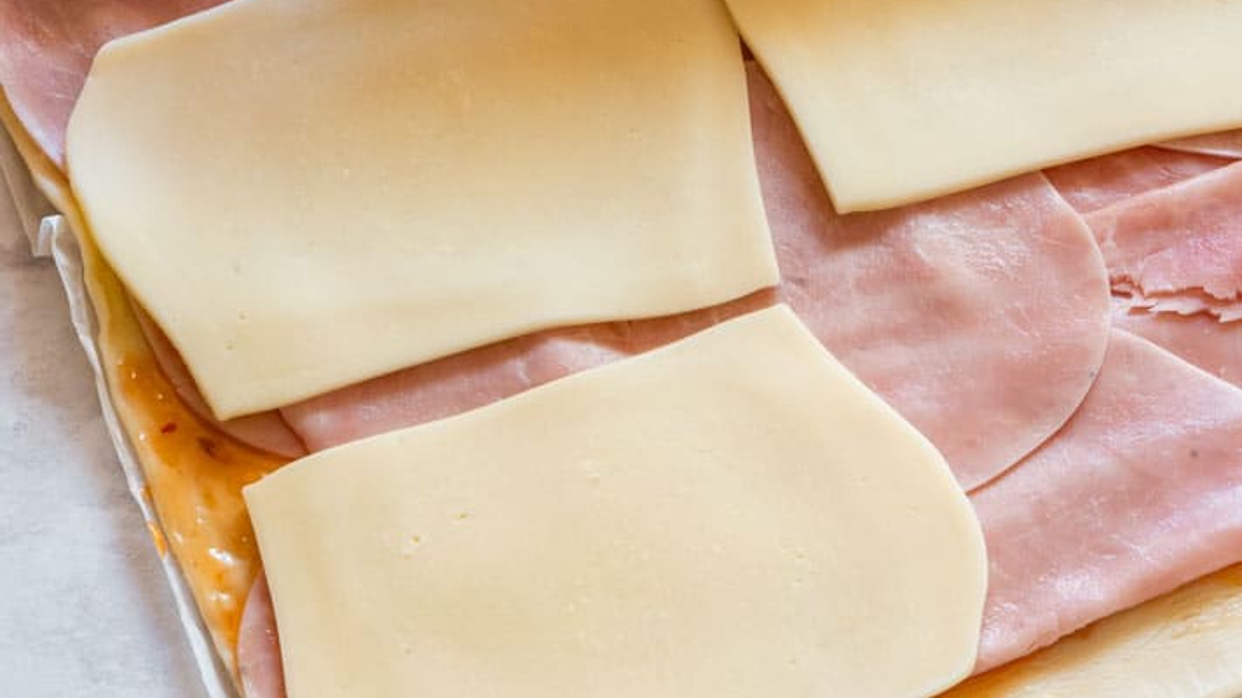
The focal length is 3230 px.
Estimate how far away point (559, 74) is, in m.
0.49
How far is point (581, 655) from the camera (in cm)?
45.8
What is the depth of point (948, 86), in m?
0.49
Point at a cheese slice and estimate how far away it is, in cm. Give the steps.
Position in the image: (611, 597)
Endpoints: (292, 697), (955, 487)
Size in pixels = sqrt((955 - 292)^2 + (697 - 487)^2) = 695 px
Real size ≈ 10.0 cm
Depth = focal length * real size / size in pixels = 3230 * 10.0 / 695 = 46.5 cm
